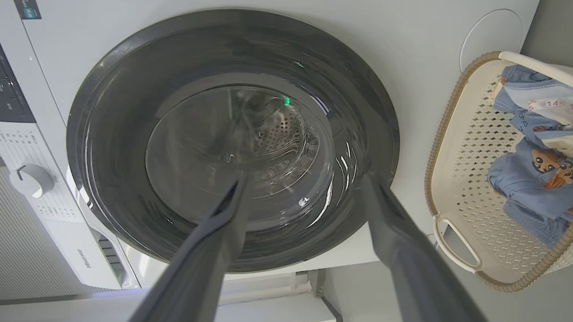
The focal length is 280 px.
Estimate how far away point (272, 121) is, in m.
0.463
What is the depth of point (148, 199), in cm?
43.0
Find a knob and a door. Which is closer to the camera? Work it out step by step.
Knob: at (32, 179), depth ≈ 38.5 cm
Door: at (107, 101), depth ≈ 31.5 cm
Compare the depths: 31.5 < 38.5
Closer to the camera: door
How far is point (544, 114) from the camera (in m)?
0.301
